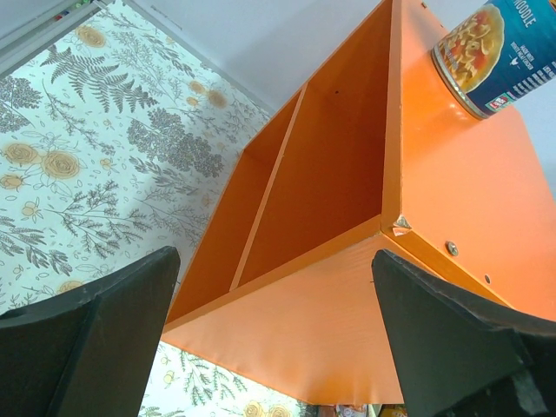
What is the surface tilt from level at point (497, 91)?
85°.

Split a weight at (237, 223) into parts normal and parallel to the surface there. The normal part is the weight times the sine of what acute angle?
88°.

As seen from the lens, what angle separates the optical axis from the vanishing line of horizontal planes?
45°.

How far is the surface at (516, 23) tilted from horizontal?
89°.

